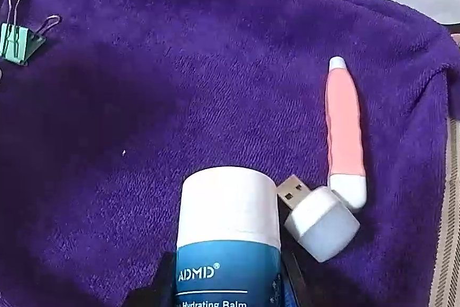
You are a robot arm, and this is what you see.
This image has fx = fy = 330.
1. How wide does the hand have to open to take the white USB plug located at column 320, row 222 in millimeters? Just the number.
23
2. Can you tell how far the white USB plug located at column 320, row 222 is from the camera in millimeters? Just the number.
113
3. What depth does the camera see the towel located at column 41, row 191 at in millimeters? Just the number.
145
